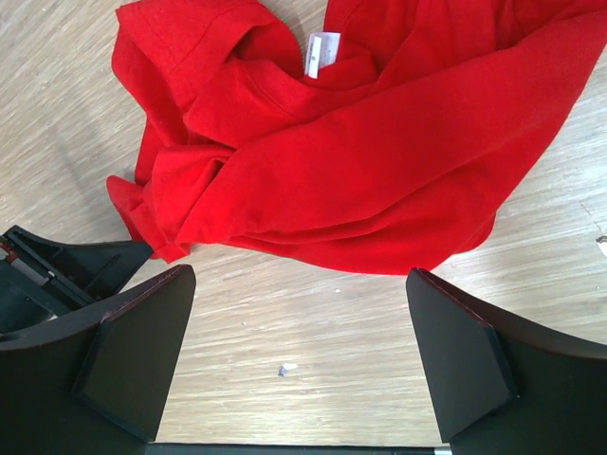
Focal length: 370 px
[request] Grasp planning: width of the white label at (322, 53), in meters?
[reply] Probably around 0.020 m.
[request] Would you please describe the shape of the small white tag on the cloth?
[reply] It is roughly rectangular.
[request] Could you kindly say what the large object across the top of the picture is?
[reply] It is a crumpled piece of red fabric that looks like a garment.
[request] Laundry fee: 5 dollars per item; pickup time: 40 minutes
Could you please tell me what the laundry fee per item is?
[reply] The laundry fee is 5 dollars per item.
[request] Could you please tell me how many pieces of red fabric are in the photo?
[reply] Just one
